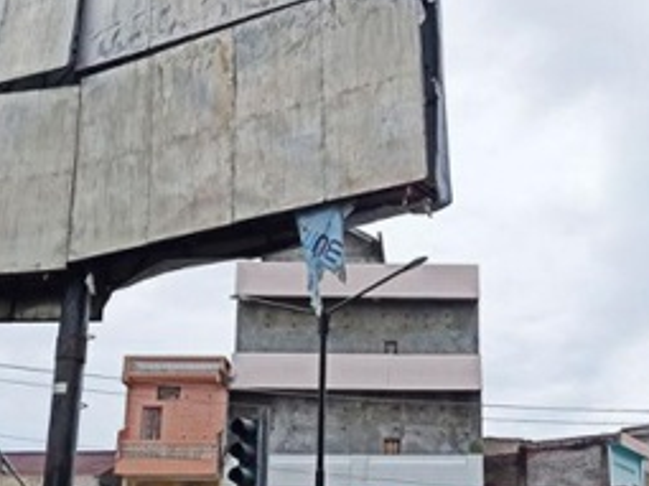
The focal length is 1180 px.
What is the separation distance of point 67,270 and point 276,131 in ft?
9.14

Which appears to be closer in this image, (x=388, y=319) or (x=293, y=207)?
(x=293, y=207)

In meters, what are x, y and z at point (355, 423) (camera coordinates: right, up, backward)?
(1.05, -6.05, -39.79)

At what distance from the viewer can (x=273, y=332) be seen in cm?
4053

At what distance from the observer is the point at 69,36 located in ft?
45.6

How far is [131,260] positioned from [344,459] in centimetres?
2488

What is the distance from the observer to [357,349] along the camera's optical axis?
4100cm

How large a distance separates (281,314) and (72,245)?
2768cm

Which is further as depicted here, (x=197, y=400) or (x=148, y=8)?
(x=197, y=400)

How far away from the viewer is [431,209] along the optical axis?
11.8 m

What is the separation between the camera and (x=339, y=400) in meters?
40.1

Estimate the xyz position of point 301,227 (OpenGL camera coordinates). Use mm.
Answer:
(-224, 155, -11893)

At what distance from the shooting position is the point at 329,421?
131 ft

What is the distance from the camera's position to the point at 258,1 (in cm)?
1276

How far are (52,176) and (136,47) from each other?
1.72m

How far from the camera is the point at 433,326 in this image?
41.2 m

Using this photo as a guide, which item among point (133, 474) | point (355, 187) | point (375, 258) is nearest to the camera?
point (355, 187)

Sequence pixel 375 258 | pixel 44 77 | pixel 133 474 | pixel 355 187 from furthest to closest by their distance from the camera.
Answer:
pixel 375 258 → pixel 133 474 → pixel 44 77 → pixel 355 187

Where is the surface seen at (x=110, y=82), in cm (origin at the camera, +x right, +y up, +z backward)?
(-240, 181, -1347)

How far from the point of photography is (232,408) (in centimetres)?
3888

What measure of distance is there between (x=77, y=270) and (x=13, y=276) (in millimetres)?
851

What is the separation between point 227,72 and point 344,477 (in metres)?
25.6

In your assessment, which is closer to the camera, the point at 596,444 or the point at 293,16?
the point at 293,16
